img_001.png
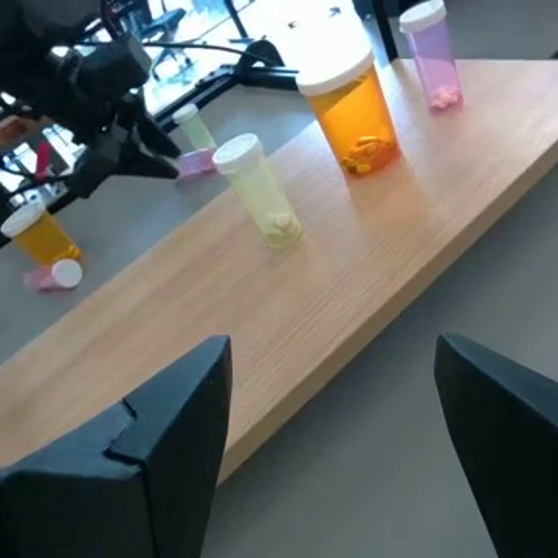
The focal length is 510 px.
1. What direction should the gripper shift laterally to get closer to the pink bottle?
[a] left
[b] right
[b]
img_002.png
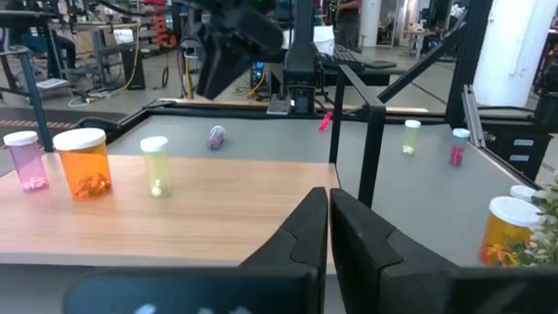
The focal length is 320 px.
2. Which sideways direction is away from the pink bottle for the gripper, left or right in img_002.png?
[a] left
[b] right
[b]
